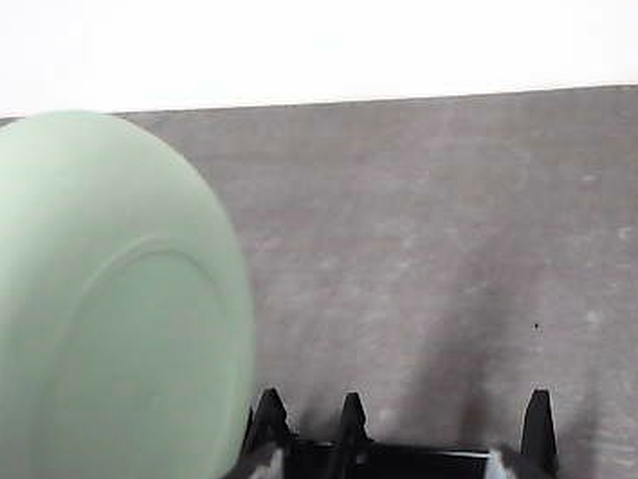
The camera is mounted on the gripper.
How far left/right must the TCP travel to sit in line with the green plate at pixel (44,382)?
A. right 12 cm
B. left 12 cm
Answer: B.
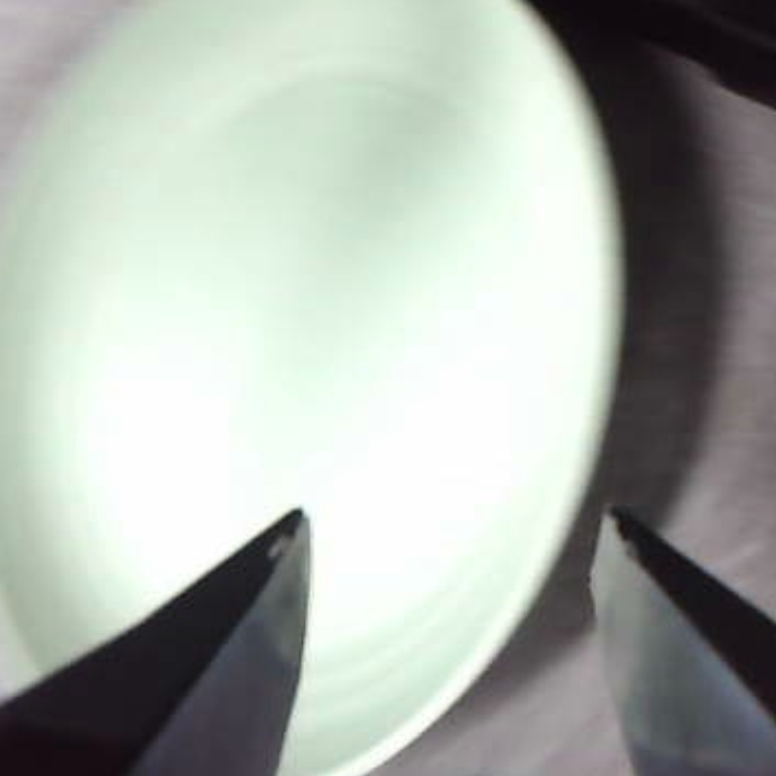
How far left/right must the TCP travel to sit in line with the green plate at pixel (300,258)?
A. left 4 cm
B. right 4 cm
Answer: A.
